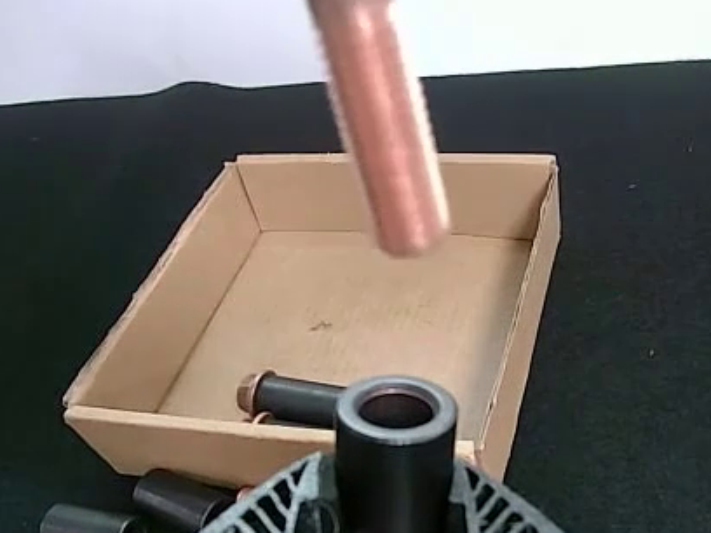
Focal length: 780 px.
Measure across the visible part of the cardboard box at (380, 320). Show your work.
Real size ≈ 16.9 cm
Edge pixels: (119, 320), (537, 320)
Apparent size = 537 − 119 = 418 px
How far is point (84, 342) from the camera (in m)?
0.388
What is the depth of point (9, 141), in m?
0.563
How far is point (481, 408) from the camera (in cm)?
30.5
